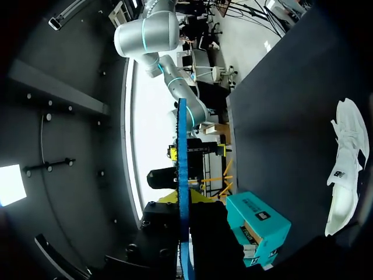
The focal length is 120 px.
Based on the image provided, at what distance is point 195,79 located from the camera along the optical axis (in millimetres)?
2572

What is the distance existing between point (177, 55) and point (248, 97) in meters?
3.505

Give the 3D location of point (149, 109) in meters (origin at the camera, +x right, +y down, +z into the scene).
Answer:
(-0.977, -0.883, 3.116)

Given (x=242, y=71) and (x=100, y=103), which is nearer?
(x=242, y=71)

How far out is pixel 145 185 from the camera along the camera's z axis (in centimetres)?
318.6

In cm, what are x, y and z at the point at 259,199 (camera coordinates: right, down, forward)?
(39.1, 29.9, 51.3)

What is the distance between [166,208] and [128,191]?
3279 mm

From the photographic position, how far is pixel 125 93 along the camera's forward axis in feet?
9.111

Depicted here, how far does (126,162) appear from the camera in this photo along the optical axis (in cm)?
276.9

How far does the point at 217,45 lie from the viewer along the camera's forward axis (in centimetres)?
242.1

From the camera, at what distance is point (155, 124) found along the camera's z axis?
123.22 inches

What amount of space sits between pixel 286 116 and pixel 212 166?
9.745 feet

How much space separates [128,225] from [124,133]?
9.331 feet

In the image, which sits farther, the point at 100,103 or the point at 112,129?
the point at 112,129

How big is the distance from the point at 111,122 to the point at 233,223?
3.298 meters

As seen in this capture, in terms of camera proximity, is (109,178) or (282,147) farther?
(109,178)

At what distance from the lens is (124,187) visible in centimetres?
287.7

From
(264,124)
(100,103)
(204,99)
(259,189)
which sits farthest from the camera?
(100,103)

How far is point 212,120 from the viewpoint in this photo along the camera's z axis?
2.773 m

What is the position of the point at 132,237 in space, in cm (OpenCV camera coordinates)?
(-170.1, 299.6, 279.4)

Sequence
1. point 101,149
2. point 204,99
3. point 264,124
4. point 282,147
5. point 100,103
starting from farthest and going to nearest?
1. point 101,149
2. point 100,103
3. point 204,99
4. point 264,124
5. point 282,147

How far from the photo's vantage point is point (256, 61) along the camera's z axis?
129.1cm

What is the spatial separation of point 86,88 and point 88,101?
1.961ft
